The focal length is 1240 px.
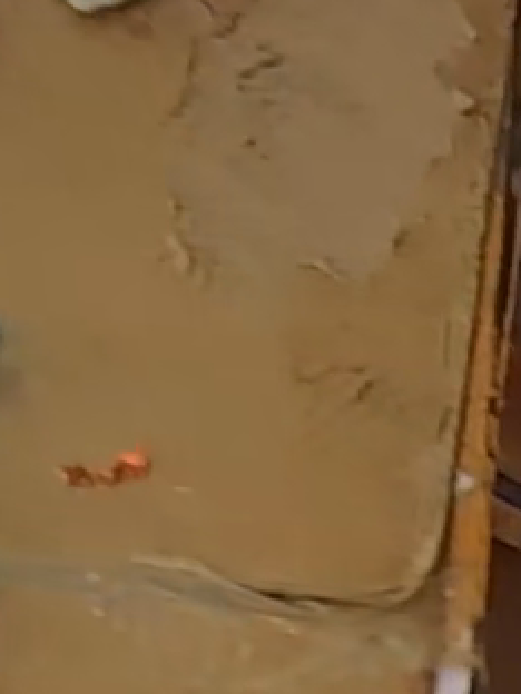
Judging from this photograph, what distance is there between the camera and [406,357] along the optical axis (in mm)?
445

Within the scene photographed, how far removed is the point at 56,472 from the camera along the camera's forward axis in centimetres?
43.7

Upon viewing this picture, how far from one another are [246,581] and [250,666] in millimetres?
29

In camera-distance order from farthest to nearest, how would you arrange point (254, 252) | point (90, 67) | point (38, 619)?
1. point (90, 67)
2. point (254, 252)
3. point (38, 619)

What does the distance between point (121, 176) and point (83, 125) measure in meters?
0.031

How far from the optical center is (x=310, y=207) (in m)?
0.491

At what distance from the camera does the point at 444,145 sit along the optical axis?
49.8 cm

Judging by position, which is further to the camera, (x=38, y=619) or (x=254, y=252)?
(x=254, y=252)

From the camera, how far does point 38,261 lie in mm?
491

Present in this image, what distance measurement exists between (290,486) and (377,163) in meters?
0.148

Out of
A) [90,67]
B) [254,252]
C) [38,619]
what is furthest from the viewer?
[90,67]

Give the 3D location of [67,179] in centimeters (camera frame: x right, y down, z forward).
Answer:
(-7.6, -6.7, 51.3)

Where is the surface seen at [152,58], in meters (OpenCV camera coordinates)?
(-0.045, -0.122, 0.543)

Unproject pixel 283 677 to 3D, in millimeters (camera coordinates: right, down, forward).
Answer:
(7, 104, 387)

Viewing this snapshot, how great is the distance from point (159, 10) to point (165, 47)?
0.022 metres

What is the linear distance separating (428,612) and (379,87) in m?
0.236

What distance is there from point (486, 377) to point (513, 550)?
0.402 m

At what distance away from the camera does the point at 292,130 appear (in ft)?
1.708

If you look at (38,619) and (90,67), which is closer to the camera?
(38,619)

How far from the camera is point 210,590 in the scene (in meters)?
0.406

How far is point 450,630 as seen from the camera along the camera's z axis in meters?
0.391

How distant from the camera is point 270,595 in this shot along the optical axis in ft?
1.319
